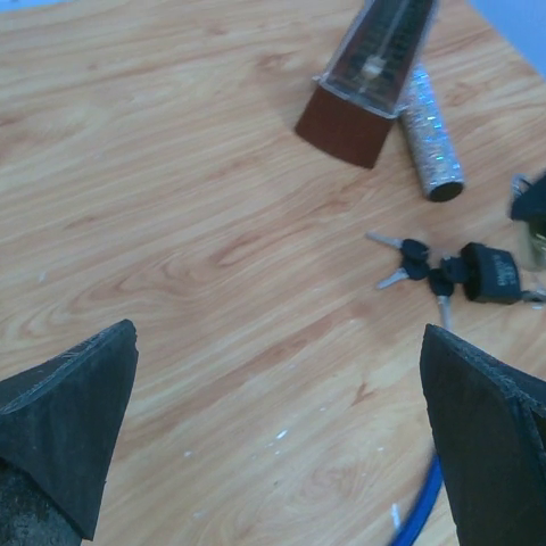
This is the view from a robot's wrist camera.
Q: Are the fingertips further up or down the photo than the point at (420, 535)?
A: Up
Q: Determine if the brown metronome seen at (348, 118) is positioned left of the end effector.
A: No
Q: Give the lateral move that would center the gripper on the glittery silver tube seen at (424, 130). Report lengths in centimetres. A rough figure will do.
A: Right 15 centimetres
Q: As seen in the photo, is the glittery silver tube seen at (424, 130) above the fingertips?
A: Yes
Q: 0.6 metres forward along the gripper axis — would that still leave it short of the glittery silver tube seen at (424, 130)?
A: No
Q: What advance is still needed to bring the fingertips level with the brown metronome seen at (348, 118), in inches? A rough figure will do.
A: 13 inches
